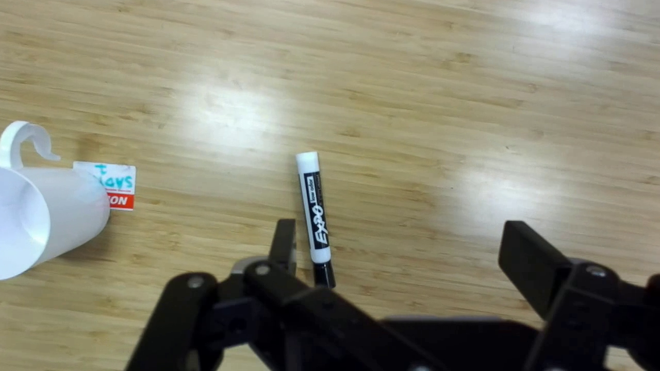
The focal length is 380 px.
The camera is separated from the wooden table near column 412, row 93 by 319 mm.
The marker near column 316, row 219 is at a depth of 298 mm.
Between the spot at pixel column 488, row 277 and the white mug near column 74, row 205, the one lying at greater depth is the spot at pixel column 488, row 277.
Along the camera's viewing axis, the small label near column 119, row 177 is 310 mm out.
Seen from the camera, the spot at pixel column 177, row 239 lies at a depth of 316 mm.
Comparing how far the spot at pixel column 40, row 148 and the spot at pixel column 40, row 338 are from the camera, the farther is the spot at pixel column 40, row 338.
